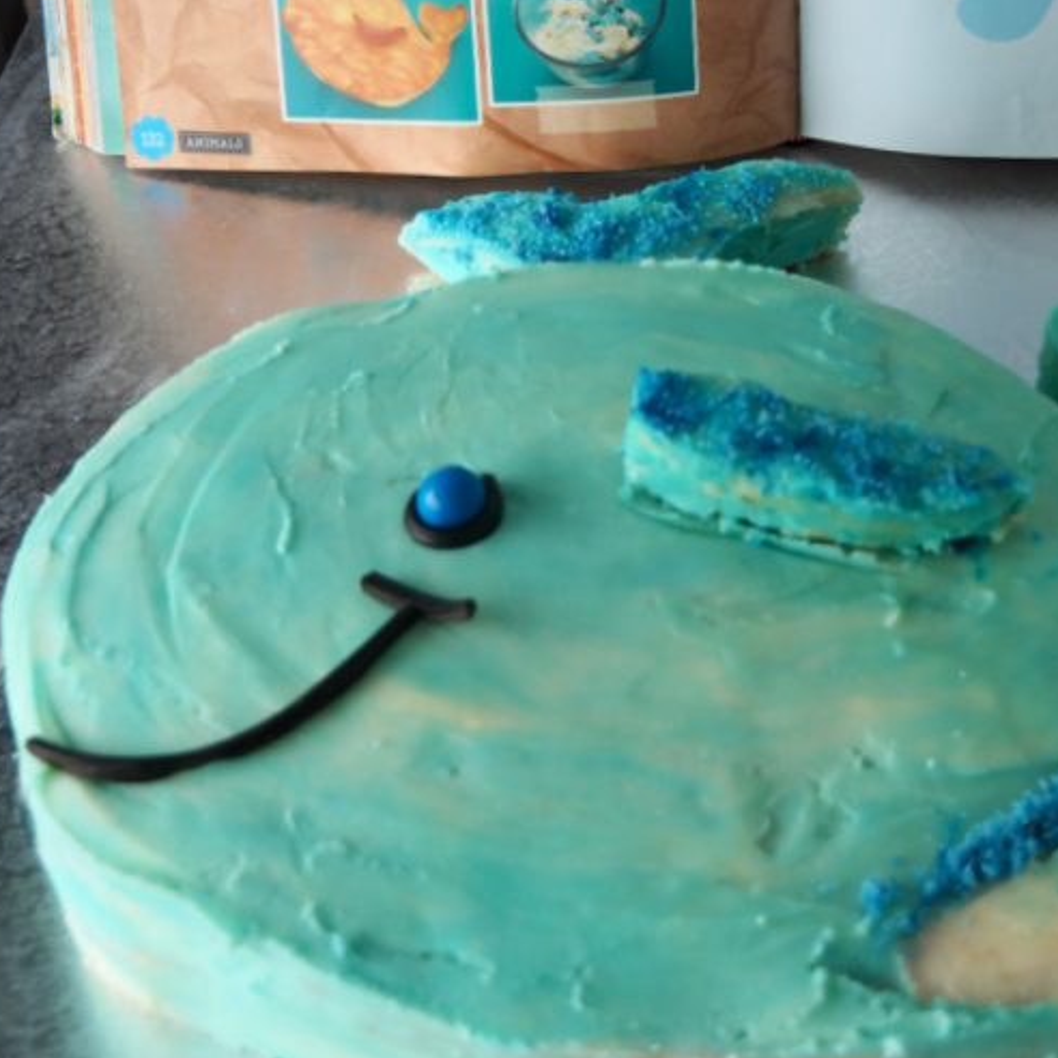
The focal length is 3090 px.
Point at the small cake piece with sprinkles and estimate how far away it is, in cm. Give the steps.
Position in the image: (646, 222)
Opposite edges: (401, 239), (856, 205)
Apparent size = sqrt((856 - 401)^2 + (239 - 205)^2) = 456 px
Physical size ≈ 11.0 cm
Depth = focal length * physical size / apparent size = 3090 * 11.0 / 456 = 74.5 cm
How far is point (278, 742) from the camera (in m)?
0.577
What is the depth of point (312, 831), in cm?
56.5
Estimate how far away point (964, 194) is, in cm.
82.3
